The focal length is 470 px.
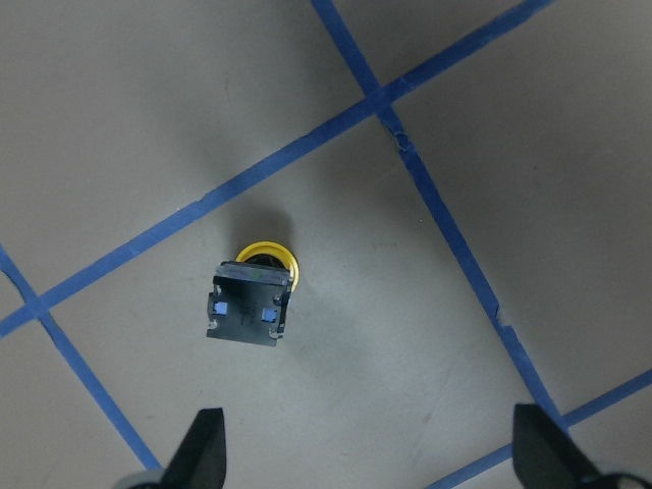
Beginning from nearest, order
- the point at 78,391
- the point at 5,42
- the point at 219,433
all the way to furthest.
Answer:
1. the point at 219,433
2. the point at 5,42
3. the point at 78,391

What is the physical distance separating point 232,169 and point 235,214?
2.6cm

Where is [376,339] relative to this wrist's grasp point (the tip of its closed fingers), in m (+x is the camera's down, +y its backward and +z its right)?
(0.001, -0.136, 0.017)

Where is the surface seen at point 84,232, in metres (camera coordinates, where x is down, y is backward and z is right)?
(-0.008, -0.282, -0.146)

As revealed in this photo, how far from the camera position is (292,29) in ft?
0.863

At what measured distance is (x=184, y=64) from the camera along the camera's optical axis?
26.5 cm

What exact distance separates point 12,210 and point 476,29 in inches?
11.34

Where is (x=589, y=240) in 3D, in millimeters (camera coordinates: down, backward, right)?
(-3, -287, 159)

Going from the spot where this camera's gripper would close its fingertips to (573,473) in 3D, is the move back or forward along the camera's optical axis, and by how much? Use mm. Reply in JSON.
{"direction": "back", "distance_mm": 51}

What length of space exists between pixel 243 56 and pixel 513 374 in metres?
0.254

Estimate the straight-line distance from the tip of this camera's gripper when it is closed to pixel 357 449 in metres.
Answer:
0.168

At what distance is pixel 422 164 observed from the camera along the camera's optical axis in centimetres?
27.7

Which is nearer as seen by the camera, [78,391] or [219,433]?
[219,433]

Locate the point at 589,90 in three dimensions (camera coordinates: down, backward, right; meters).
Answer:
(-0.090, -0.271, 0.150)

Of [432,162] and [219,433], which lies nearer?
[219,433]

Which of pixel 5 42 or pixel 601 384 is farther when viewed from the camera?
pixel 601 384

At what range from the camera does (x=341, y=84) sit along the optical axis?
0.881 ft

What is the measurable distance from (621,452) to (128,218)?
0.352 metres

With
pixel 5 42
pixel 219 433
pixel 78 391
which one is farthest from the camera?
pixel 78 391

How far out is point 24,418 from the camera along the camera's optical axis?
0.992 ft

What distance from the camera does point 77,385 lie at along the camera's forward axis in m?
0.299

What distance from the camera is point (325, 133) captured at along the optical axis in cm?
27.3

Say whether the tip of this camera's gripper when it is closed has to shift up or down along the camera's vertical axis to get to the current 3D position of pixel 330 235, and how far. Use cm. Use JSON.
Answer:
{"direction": "up", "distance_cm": 6.4}

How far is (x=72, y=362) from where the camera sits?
296mm

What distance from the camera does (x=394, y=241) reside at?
0.286 metres

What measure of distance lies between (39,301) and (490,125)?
291 millimetres

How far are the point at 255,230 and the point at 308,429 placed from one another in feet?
0.440
